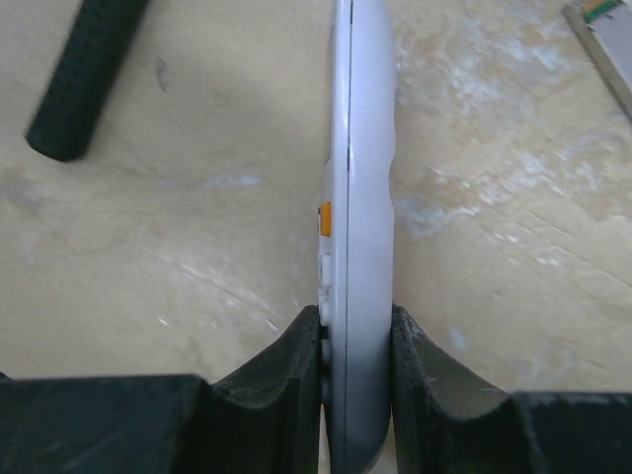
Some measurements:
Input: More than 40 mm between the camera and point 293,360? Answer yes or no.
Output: yes
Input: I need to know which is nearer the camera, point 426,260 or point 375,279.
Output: point 375,279
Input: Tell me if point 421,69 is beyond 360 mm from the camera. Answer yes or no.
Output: no
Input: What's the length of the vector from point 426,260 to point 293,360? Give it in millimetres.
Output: ~75 mm
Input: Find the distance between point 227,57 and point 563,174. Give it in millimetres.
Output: ~129 mm
